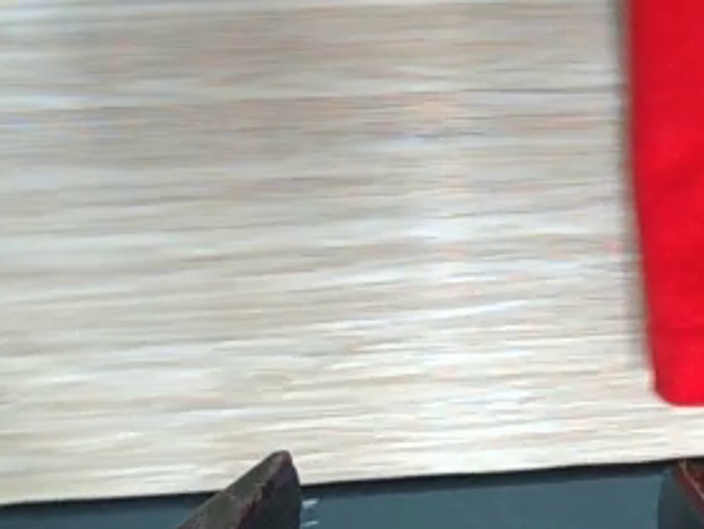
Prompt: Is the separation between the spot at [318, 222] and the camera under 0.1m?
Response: No

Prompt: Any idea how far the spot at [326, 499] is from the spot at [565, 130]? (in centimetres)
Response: 11.3cm

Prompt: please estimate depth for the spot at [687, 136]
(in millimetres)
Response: 209mm

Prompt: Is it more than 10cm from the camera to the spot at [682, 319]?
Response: Yes

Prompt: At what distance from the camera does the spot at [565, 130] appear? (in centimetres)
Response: 21.4cm

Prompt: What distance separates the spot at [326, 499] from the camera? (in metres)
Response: 0.259m

